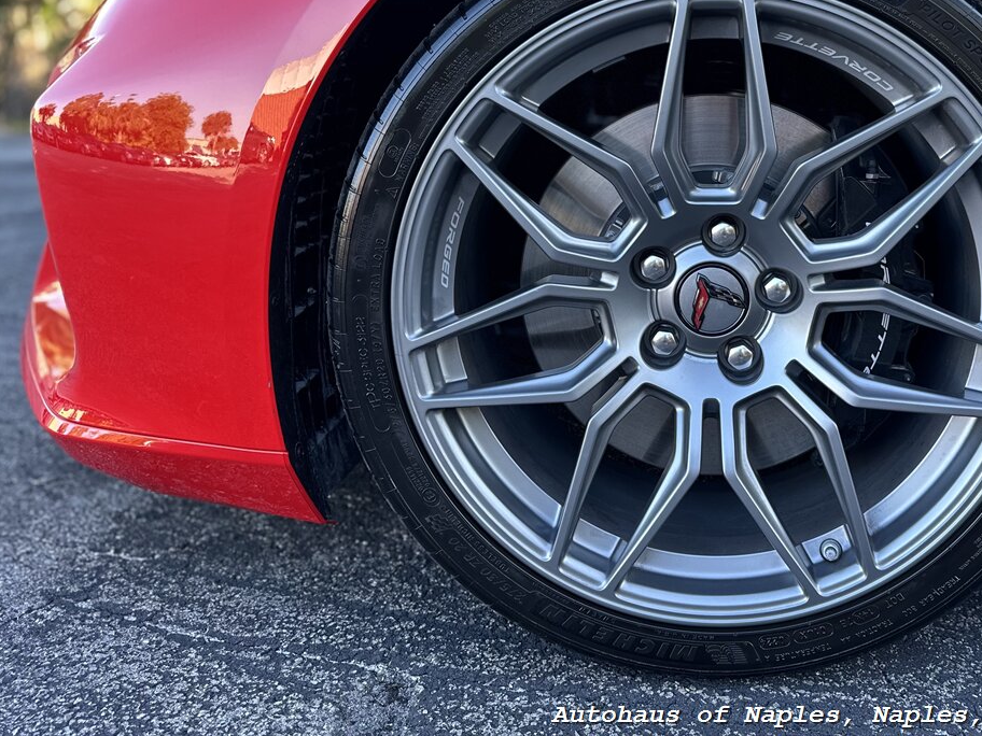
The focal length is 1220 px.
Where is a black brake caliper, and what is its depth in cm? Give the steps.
Position in the image: (896, 269)
Edge pixels: (852, 121), (887, 380)
Apparent size = √((887 - 852)² + (380 - 121)²) = 261 px
True size ≈ 24.8 cm
Depth = focal length · true size / apparent size = 1220 · 24.8 / 261 = 115.9 cm
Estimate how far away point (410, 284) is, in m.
1.048
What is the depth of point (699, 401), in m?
1.061
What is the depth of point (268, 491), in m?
1.070
